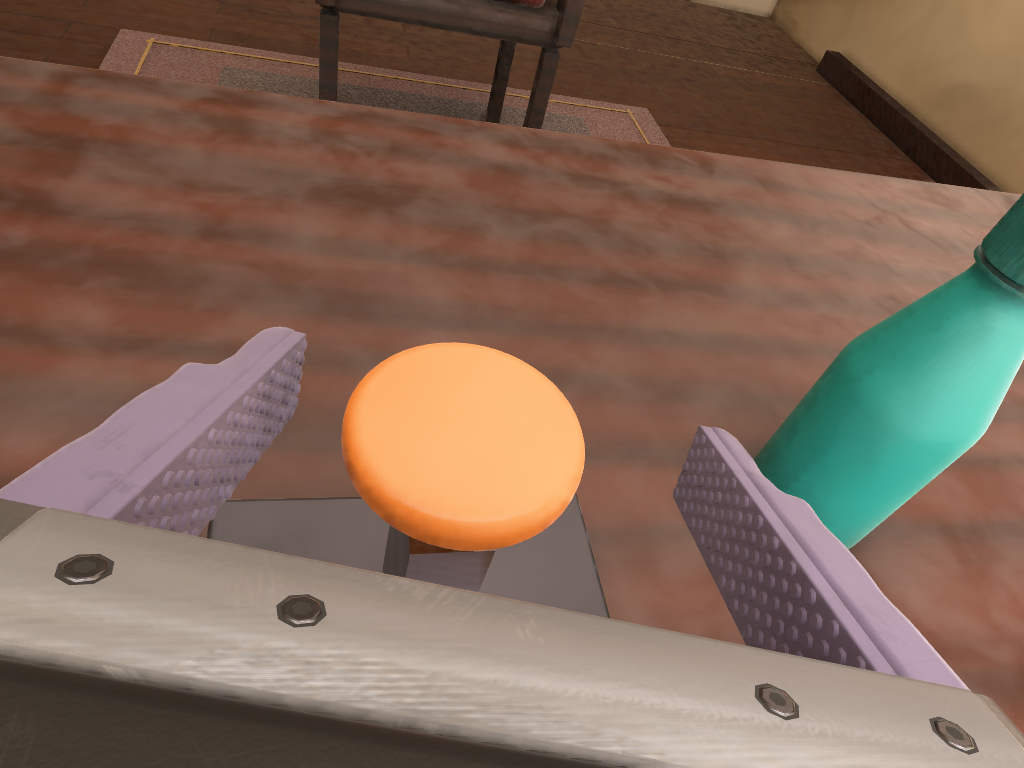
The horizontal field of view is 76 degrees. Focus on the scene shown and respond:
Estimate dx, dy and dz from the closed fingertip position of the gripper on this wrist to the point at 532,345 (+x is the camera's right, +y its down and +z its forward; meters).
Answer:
(0.015, -0.031, 0.179)

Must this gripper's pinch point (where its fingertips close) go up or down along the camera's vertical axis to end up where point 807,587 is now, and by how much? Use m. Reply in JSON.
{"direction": "down", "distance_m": 0.027}

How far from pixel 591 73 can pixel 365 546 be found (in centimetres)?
298.4

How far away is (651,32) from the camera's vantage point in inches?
133.77

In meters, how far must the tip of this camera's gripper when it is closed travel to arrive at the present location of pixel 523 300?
0.212

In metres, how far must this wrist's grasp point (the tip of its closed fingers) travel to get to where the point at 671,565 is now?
0.144

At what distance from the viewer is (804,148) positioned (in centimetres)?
278.6

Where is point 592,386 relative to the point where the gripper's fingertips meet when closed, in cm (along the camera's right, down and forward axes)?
(4.7, -0.8, 16.7)

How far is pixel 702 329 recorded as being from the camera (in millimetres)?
409

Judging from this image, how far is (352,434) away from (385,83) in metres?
2.442

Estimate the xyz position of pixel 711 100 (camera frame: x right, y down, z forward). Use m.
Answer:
(0.889, -1.263, 2.927)

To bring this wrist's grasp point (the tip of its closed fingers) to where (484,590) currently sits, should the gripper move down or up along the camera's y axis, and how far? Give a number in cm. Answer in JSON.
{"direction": "down", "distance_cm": 5.9}

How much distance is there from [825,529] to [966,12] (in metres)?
3.686

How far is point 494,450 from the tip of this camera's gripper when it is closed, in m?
0.052

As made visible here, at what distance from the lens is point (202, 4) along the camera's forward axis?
8.006ft

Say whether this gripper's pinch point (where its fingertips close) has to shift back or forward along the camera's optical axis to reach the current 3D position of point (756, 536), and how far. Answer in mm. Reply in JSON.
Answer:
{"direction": "back", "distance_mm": 44}

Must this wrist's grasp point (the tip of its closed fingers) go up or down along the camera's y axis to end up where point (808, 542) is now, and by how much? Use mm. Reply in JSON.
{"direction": "down", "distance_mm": 22}

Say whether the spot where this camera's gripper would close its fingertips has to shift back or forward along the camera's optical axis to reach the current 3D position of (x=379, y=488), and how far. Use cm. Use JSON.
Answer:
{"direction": "back", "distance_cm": 6.2}

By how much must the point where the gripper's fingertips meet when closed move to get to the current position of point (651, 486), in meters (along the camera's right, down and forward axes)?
(0.071, 0.039, 0.129)

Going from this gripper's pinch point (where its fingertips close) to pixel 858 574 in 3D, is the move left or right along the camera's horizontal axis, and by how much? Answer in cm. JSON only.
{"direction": "right", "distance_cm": 6.9}
